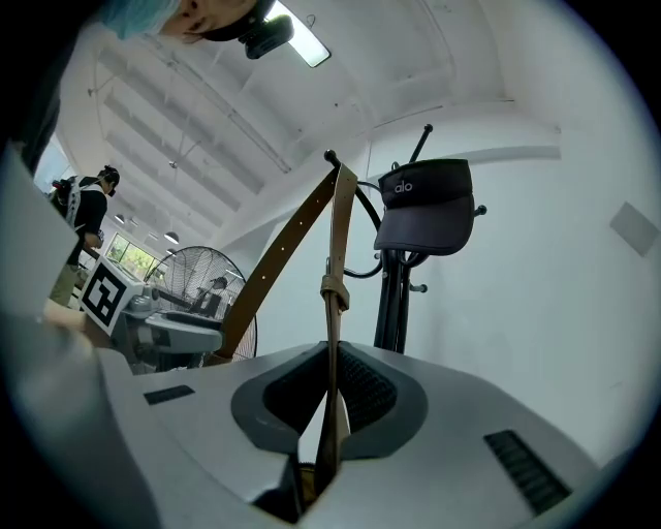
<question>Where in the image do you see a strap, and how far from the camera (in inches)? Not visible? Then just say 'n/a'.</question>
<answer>(333, 310), 4.4 inches</answer>
